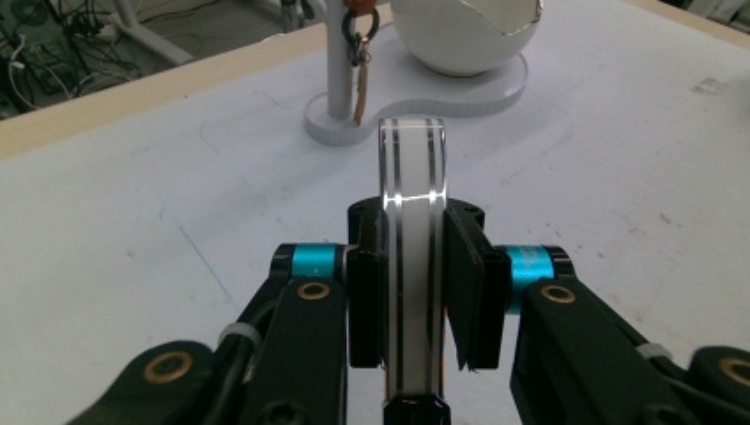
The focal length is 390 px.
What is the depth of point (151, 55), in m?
1.477
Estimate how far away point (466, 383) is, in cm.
20.3
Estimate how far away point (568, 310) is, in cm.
6.6
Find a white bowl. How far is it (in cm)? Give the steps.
Pixel: (462, 34)
Edges: (400, 38), (529, 38)
Size in the image = 529 − 400 = 129 px
Real size ≈ 11.0 cm
Distance from the camera = focal length × real size ÷ size in the image = 390 × 11.0 ÷ 129 = 33.3 cm
